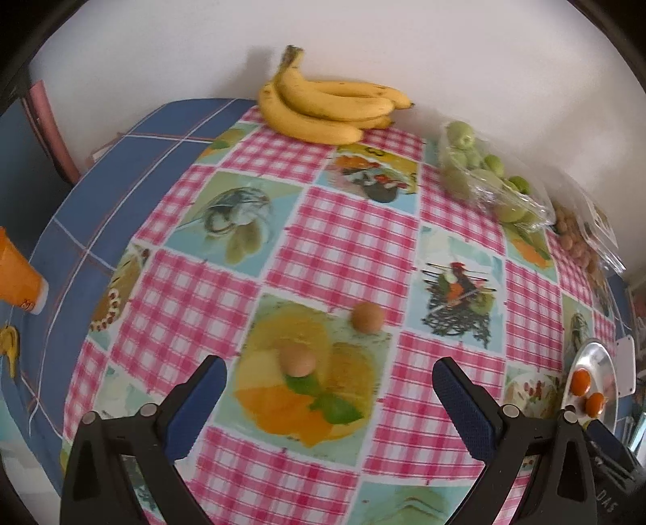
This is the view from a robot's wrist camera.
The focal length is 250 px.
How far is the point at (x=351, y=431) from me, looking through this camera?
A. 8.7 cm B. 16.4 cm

B

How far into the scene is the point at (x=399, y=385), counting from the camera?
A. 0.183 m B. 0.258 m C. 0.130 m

A

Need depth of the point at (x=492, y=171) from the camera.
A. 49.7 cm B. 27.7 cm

B

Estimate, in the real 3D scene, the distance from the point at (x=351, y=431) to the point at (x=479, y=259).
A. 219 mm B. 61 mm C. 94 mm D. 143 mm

A

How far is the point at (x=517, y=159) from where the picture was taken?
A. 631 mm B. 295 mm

B

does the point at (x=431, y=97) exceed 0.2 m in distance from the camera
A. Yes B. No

A

